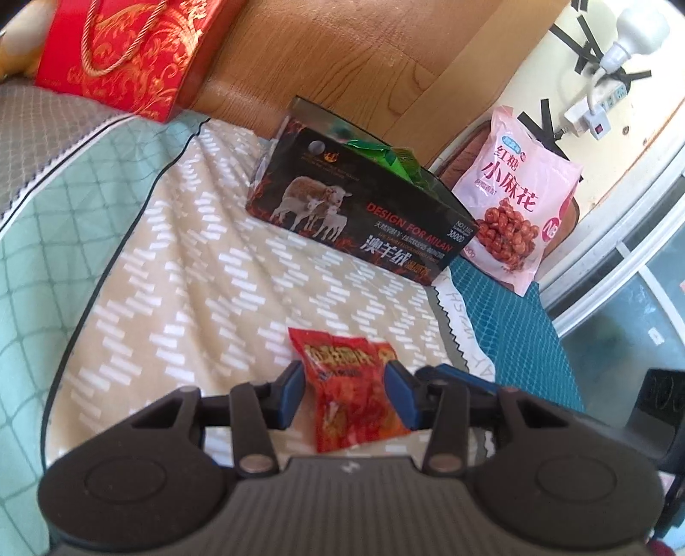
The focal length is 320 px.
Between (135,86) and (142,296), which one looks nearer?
(142,296)

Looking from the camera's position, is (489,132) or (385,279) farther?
(489,132)

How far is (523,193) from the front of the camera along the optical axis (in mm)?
406

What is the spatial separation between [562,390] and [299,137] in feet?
1.530

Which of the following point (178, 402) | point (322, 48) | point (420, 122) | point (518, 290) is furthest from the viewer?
point (518, 290)

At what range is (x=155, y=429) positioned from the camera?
7.0 cm

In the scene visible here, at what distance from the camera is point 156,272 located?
152mm

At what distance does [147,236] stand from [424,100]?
1.288ft

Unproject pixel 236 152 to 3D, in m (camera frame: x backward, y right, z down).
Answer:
(-0.293, -0.118, -0.147)

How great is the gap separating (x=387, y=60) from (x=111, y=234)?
0.375 m

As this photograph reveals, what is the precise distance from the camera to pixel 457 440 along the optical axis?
65mm

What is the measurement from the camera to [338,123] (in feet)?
1.018

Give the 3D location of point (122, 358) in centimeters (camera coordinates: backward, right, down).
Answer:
(-11.7, -10.4, 2.9)

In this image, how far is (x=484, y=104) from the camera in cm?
37.1

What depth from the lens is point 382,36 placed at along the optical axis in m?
0.302

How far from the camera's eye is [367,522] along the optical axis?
1.67 inches

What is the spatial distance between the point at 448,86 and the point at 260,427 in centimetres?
45.5

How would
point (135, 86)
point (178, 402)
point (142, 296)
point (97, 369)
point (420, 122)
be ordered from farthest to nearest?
point (420, 122)
point (135, 86)
point (142, 296)
point (97, 369)
point (178, 402)

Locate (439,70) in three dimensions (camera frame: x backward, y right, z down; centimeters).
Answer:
(-33.7, 11.8, -29.9)

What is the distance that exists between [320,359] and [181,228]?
0.122 metres

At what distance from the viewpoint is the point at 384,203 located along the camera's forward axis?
0.824ft

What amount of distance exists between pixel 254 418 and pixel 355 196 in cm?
20.1

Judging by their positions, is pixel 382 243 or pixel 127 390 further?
pixel 382 243
